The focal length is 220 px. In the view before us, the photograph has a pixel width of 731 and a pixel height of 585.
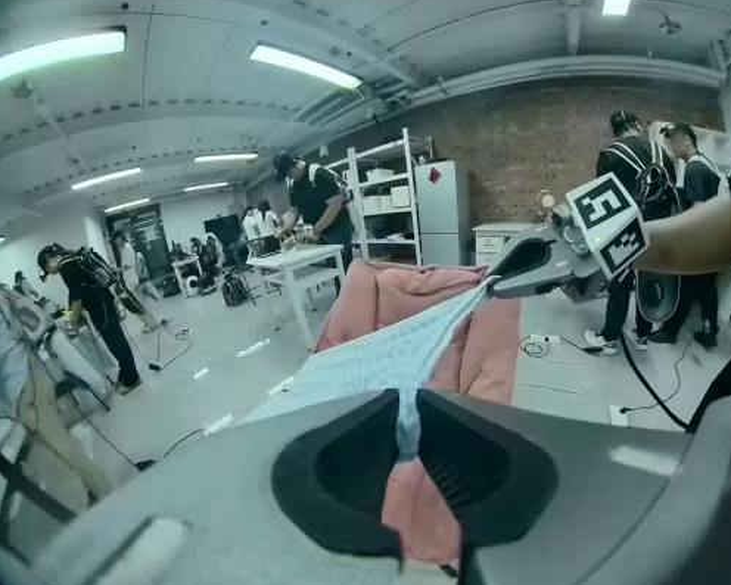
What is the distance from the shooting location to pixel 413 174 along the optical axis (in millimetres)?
2488

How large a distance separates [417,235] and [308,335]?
5.919ft

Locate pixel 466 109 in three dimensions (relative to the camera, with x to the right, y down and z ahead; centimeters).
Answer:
(123.1, -239.4, 217.0)

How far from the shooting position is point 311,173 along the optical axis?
1.841m

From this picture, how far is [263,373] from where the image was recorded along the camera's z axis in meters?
1.710

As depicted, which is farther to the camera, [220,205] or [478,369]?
[220,205]

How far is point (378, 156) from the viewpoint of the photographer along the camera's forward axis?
2.954 metres

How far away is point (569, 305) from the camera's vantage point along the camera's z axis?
165.6 centimetres

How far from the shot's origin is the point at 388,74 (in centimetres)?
217.3

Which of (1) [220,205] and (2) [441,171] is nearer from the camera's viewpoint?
(2) [441,171]

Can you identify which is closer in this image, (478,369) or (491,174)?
(478,369)

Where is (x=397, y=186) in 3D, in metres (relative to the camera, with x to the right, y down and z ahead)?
(0.417, -1.501, 2.919)

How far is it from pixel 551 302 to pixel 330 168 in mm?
3663

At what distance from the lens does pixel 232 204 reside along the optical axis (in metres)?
5.905

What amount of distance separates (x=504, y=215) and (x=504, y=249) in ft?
9.364

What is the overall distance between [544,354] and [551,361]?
90 mm

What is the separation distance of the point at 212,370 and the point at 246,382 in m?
0.488

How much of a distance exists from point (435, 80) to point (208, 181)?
5803mm

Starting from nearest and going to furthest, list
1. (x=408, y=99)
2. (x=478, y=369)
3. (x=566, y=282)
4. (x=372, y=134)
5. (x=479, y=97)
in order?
(x=566, y=282) < (x=478, y=369) < (x=479, y=97) < (x=408, y=99) < (x=372, y=134)

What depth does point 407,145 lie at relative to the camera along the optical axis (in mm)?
2317

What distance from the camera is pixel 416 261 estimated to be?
3.153m

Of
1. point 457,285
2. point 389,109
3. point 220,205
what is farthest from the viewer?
point 220,205

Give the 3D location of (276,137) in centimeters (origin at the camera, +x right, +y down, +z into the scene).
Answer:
(-194.4, -313.3, 395.5)
